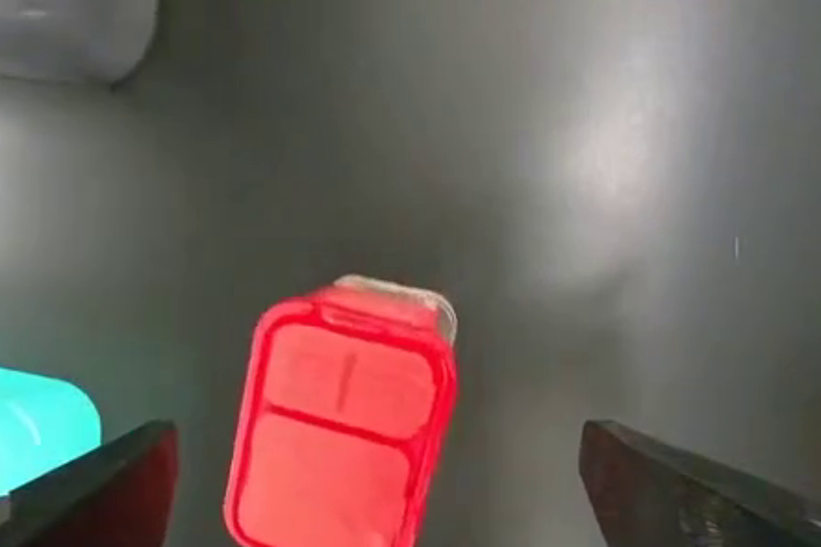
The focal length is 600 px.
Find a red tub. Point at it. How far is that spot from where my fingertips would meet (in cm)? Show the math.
Where the fingertips would meet: at (383, 444), depth: about 11.0 cm
Red tub: at (341, 440), depth: about 13.7 cm
Forward = object depth - fingertip depth = 13.7 - 11.0 = 2.7 cm
Right of the fingertips: about -0.7 cm
Down from the fingertips: about 0.4 cm
Distance = sqrt(forward^2 + right^2 + down^2) = sqrt(2.7^2 + (-0.7)^2 + 0.4^2) = 2.8 cm
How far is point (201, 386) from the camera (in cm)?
23.6
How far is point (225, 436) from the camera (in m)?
0.238
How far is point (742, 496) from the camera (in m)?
0.074
